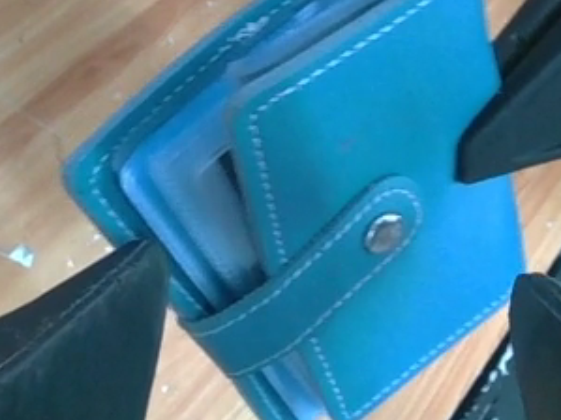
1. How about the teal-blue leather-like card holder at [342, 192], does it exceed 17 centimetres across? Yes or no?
no
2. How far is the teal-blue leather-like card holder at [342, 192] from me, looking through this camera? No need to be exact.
16 centimetres
